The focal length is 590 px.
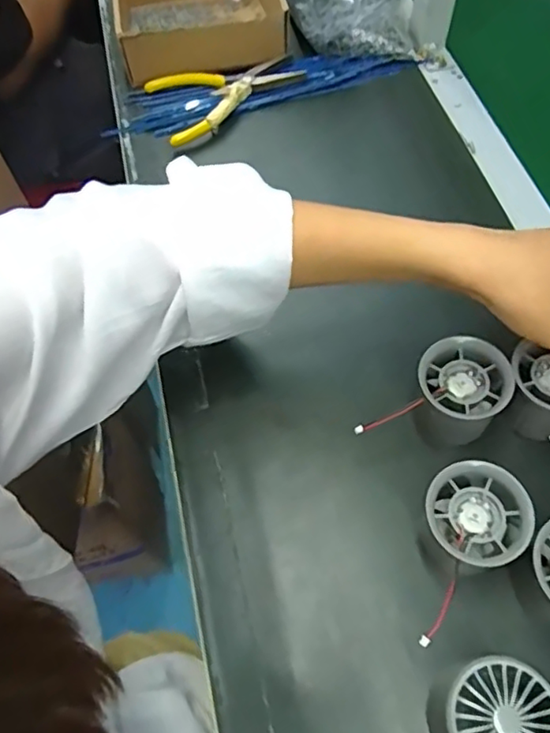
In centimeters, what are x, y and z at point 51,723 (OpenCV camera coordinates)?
(-7.8, 12.5, 21.3)

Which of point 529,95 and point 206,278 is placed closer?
point 206,278

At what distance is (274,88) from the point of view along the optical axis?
1.855ft

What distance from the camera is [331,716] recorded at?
1.062ft

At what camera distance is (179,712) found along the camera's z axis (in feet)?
1.44

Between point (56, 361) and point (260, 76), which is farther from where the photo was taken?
point (260, 76)

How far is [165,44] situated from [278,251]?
1.191 feet

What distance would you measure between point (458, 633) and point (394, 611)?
0.124 feet

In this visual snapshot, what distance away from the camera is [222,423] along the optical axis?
16.34 inches

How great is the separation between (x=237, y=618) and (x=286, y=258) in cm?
20.9

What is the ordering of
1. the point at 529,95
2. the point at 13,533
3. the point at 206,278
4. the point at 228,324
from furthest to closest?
1. the point at 529,95
2. the point at 228,324
3. the point at 206,278
4. the point at 13,533

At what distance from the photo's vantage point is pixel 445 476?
33.3cm

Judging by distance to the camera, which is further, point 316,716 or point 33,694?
point 316,716

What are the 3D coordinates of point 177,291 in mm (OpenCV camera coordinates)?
(-53, -42, 329)

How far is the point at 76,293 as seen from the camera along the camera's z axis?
298 mm

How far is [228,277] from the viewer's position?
323 mm

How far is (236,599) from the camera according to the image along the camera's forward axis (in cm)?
35.4

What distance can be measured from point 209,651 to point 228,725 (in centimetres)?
3.8

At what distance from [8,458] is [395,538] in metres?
0.23

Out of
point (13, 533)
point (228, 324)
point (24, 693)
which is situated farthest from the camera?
point (228, 324)

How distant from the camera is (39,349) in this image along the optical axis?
292 millimetres

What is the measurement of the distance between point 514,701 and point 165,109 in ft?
1.80

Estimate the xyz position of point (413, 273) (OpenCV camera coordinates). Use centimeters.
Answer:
(7.4, -5.0, 31.2)
